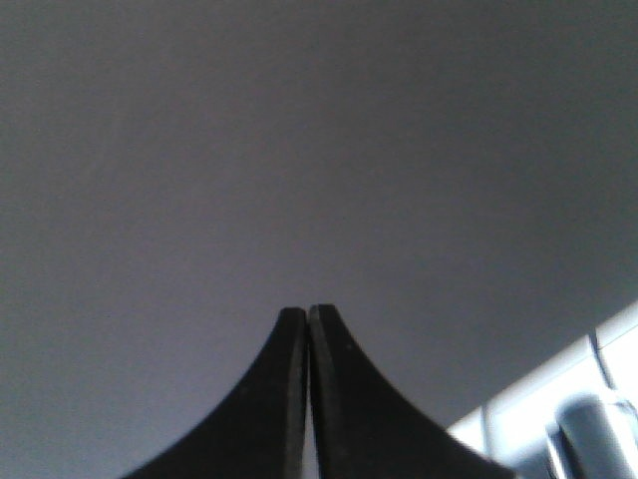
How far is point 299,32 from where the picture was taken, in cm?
Looks like 21.7 cm.
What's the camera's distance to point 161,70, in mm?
221 mm, roughly.
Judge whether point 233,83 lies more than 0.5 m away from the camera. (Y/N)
N
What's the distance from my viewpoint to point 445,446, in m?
Approximately 0.063 m.
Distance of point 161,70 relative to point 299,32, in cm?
roughly 6.4 cm
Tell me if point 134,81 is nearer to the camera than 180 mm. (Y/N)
N
